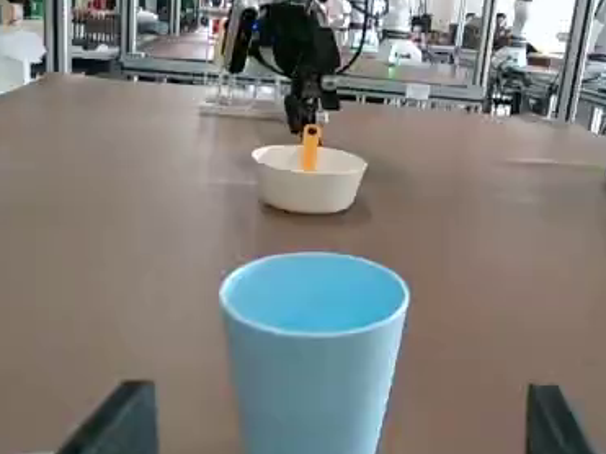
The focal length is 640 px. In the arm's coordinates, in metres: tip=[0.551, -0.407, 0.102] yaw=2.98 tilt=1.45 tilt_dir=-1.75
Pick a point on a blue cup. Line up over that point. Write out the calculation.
Blue cup: pixel (317, 376)
Going straight down, the gripper lands: below the image
Error right in the image ≈ -0.012 m
Error up in the image ≈ 0.073 m
Image right, in the arm's axes = (cos(yaw), sin(yaw)) = (cos(2.98), sin(2.98)) = (-0.987, 0.161)
Image up, in the arm's axes = (-sin(yaw), cos(yaw)) = (-0.161, -0.987)
Move = error right · image right + error up · image up = -0.012 · (-0.987, 0.161) + 0.073 · (-0.161, -0.987) = (0.000, -0.074) m
Goal = tip + move = (0.551, -0.407) + (0.000, -0.074) = (0.551, -0.481) m
Length of the move = √(0.000² + (-0.074)²) = 0.074 m
Lined up already (within 0.02 m)? 0.074 ≥ 0.02, so no
